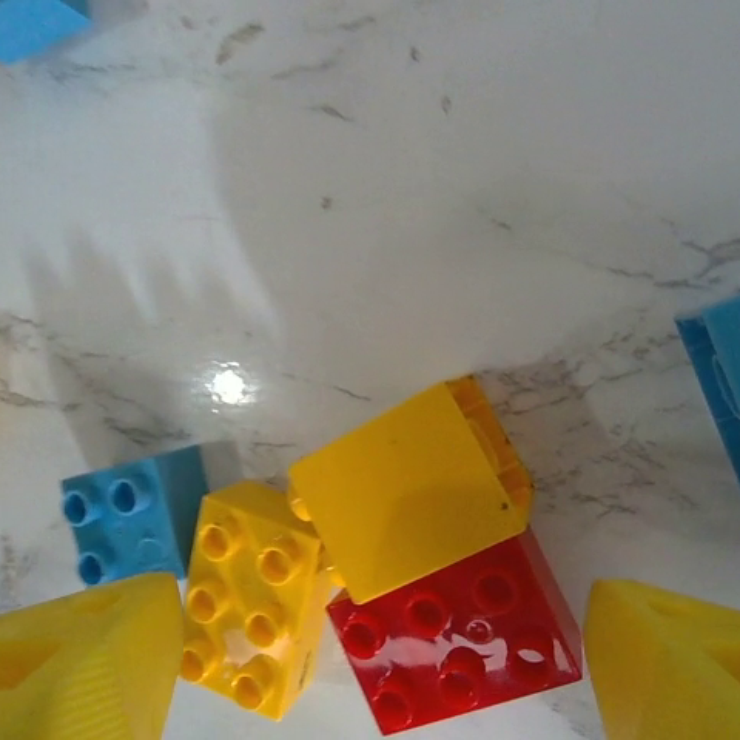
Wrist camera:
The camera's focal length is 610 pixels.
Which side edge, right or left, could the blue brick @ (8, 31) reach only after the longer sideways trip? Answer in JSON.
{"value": "right"}
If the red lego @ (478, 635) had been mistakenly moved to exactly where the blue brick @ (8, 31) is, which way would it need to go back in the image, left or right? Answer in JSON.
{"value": "right"}
